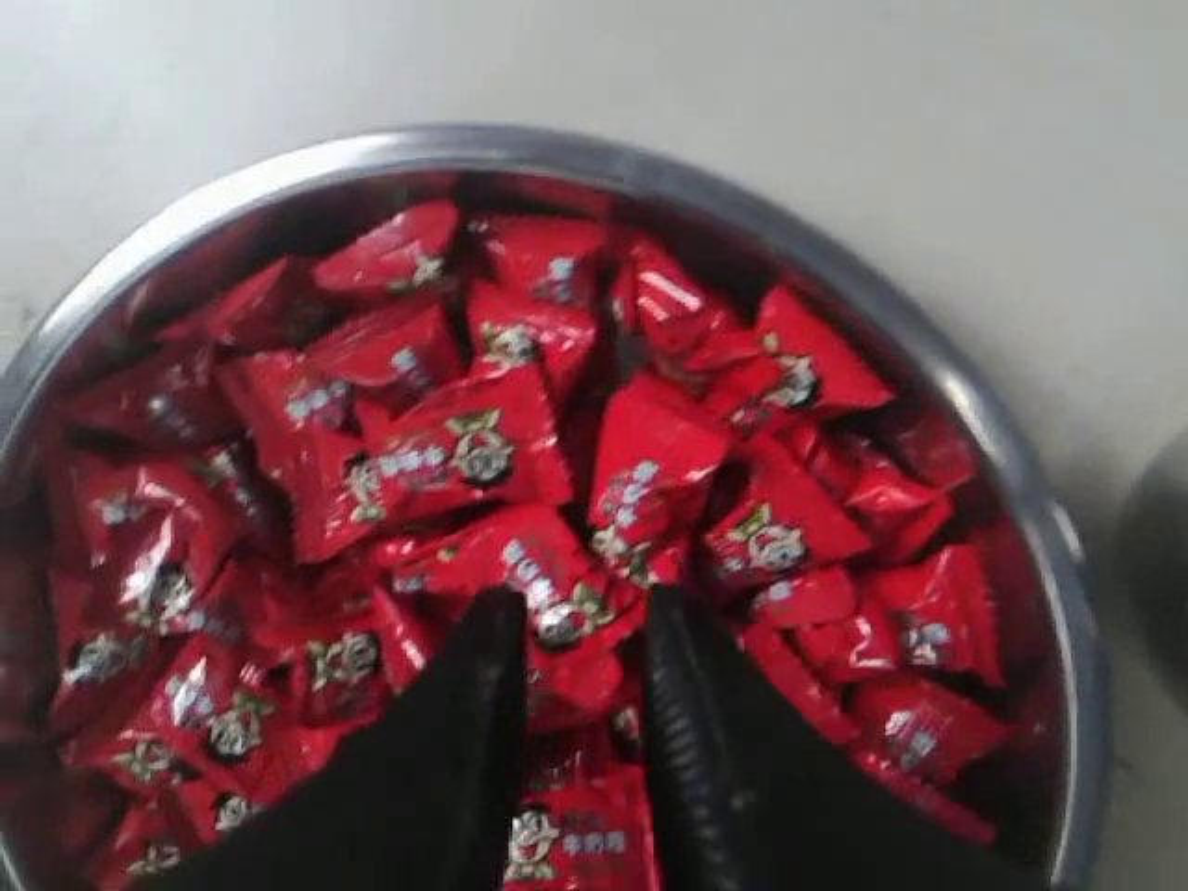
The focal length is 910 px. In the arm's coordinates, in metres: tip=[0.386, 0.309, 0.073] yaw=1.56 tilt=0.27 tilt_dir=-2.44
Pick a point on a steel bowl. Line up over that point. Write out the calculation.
Steel bowl: at (299, 203)
Spot straight below the gripper: (638, 528)
Error right in the picture: about -0.069 m
Error up in the picture: about 0.060 m
Picture right, in the arm's axes = (cos(yaw), sin(yaw)) = (cos(1.56), sin(1.56)) = (0.011, 1.000)
Picture up, in the arm's axes = (-sin(yaw), cos(yaw)) = (-1.000, 0.011)
Move = error right * picture right + error up * picture up = -0.069 * (0.011, 1.000) + 0.060 * (-1.000, 0.011) = (-0.061, -0.068) m
Goal = tip + move = (0.386, 0.309) + (-0.061, -0.068) = (0.325, 0.241) m
Length of the move = sqrt((-0.061)^2 + (-0.068)^2) = 0.091 m
Lined up already (within 0.02 m)? 0.091 >= 0.02, so no
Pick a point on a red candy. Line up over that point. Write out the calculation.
Red candy: at (930, 732)
Spot straight below the gripper: (638, 528)
Error right in the picture: about 0.058 m
Error up in the picture: about -0.042 m
Picture right, in the arm's axes = (cos(yaw), sin(yaw)) = (cos(1.56), sin(1.56)) = (0.011, 1.000)
Picture up, in the arm's axes = (-sin(yaw), cos(yaw)) = (-1.000, 0.011)
Move = error right * picture right + error up * picture up = 0.058 * (0.011, 1.000) + (-0.042) * (-1.000, 0.011) = (0.043, 0.058) m
Goal = tip + move = (0.386, 0.309) + (0.043, 0.058) = (0.429, 0.367) m
Length of the move = sqrt(0.043^2 + 0.058^2) = 0.072 m
Lined up already (within 0.02 m)? 0.072 >= 0.02, so no
